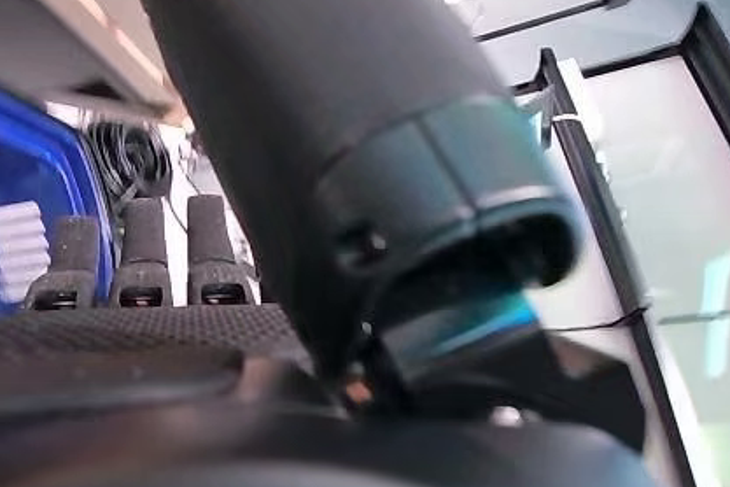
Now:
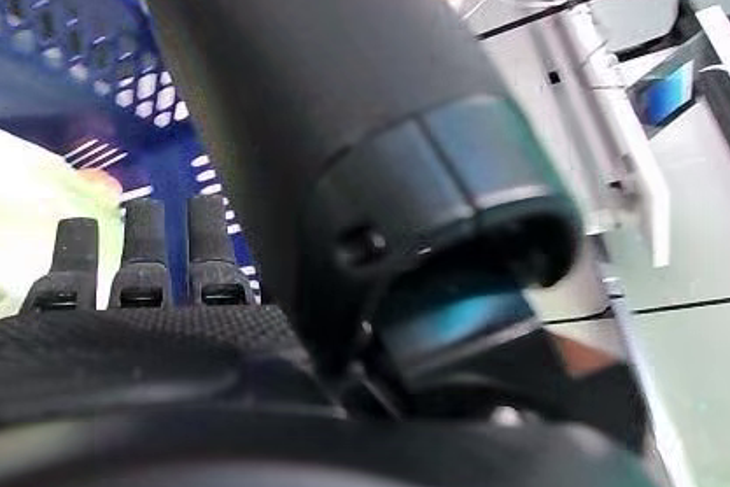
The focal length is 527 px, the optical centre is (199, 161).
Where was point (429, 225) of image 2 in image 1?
on the gripper
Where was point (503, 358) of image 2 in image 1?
on the gripper
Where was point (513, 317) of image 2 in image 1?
on the gripper
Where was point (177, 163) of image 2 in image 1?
out of view
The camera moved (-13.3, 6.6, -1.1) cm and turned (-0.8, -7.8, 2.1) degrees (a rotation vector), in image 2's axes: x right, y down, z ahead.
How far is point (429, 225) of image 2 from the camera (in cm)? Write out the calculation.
In image 1: it moves with the camera, so can't triangulate
Estimated depth ≈ 5.2 cm
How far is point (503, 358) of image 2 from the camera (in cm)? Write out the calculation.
In image 1: it moves with the camera, so can't triangulate
Estimated depth ≈ 5.7 cm
